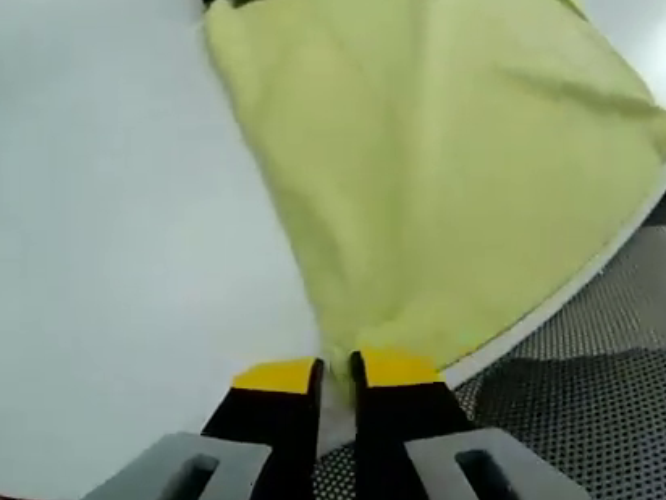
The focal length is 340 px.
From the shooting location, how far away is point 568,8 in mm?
220

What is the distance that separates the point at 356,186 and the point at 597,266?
0.457 ft

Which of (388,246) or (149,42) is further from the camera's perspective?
(149,42)

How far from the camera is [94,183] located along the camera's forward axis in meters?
0.144

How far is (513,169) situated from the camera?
157 millimetres

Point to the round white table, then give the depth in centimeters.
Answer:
(55,169), 14.4 centimeters

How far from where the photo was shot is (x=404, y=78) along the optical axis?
0.168m

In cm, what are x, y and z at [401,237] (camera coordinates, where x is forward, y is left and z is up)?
(14.4, -2.9, 0.5)

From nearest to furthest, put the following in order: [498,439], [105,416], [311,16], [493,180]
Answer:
1. [498,439]
2. [105,416]
3. [493,180]
4. [311,16]

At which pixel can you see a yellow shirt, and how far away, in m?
[443, 136], 0.159 m

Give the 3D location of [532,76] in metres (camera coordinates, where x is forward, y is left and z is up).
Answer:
(0.179, -0.135, 0.111)

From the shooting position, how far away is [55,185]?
14.2 centimetres

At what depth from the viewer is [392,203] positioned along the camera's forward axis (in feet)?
0.486

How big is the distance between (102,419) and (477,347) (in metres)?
0.170

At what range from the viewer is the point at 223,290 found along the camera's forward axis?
0.136 meters

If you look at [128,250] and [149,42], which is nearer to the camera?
[128,250]

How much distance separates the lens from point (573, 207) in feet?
0.506

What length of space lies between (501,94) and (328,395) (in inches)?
7.28

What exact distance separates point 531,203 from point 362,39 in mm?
133
